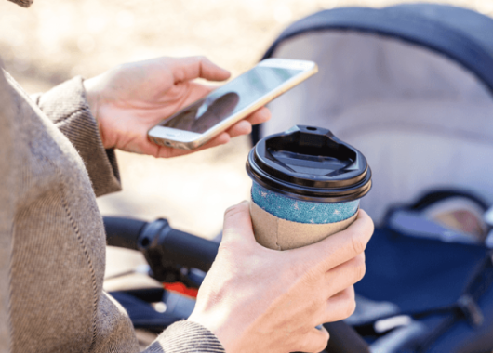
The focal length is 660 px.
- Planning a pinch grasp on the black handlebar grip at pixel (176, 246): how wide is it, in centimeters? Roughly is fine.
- Just about 3 centimeters.
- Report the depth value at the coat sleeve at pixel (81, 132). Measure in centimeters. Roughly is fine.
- I'd estimate 57 centimeters.
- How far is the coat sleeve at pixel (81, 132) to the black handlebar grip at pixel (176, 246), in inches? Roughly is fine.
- About 6 inches.
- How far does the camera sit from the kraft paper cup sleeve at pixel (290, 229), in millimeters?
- Roughly 449 millimeters from the viewpoint.
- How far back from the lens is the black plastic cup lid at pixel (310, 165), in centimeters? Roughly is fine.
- About 46 centimeters.
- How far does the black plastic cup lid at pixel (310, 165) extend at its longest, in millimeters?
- Estimated 86 millimeters.
